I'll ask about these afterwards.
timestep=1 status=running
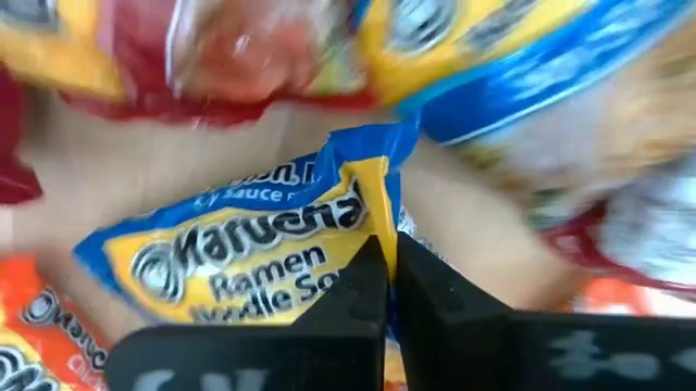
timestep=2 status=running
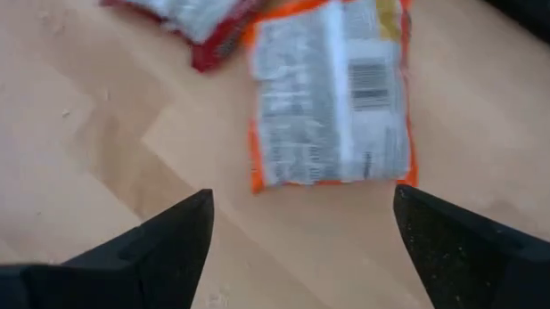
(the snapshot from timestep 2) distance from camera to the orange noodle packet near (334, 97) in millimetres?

approximately 175 millimetres

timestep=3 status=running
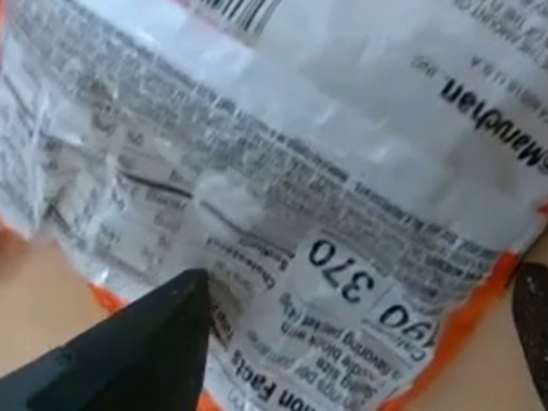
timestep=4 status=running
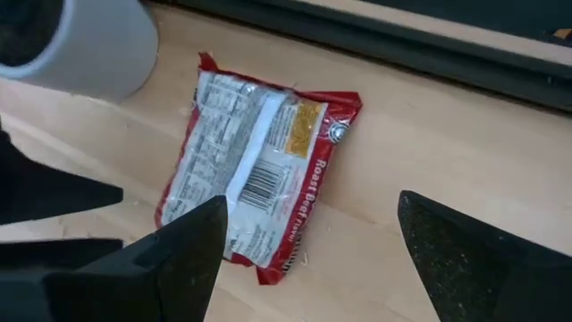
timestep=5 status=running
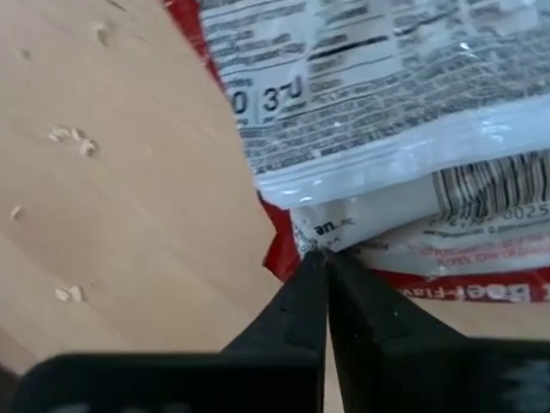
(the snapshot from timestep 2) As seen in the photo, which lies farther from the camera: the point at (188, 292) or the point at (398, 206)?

the point at (398, 206)

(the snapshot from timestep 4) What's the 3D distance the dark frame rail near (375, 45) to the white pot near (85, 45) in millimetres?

approximately 194 millimetres

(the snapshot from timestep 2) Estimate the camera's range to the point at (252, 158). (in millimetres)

approximately 207 millimetres

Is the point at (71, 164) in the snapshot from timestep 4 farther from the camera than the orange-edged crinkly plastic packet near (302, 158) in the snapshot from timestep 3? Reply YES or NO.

YES

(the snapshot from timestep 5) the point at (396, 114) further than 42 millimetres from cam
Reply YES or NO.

YES

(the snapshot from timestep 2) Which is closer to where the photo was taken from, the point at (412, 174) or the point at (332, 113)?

the point at (332, 113)

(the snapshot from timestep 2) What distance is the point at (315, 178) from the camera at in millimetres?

approximately 198 millimetres

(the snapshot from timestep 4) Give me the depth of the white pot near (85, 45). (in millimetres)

approximately 196 millimetres

